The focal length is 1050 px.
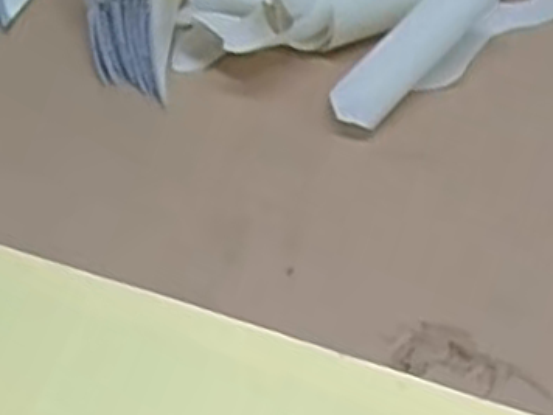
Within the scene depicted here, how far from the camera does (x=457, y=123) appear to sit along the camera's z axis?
490 millimetres

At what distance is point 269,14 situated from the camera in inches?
19.29

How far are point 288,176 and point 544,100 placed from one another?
0.128m

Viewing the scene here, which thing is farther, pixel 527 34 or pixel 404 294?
pixel 527 34

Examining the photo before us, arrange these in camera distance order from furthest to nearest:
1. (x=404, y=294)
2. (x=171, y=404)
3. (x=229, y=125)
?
(x=229, y=125)
(x=404, y=294)
(x=171, y=404)

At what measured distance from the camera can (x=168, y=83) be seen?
1.630 feet

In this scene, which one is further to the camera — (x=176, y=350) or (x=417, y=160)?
(x=417, y=160)

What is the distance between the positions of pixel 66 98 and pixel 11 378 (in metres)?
0.155

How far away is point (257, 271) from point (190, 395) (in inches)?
2.56

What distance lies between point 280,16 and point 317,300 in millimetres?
141

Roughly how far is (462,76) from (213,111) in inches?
4.69

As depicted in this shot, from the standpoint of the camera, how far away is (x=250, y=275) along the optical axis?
0.437 metres

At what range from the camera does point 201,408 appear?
0.399 meters

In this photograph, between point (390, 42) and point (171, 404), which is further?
point (390, 42)

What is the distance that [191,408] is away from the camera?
1.307 ft

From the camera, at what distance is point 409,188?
1.545ft

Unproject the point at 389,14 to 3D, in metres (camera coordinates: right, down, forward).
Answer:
(0.053, -0.091, 0.502)

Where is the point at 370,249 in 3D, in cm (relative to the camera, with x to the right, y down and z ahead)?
(4.0, 1.8, 45.2)

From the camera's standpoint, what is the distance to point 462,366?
0.419 metres

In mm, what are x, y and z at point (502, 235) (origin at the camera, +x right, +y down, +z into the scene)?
(97, 12, 457)

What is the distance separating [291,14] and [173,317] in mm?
164

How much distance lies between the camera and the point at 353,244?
45.3cm

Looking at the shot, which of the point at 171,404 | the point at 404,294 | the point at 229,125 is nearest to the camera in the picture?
the point at 171,404
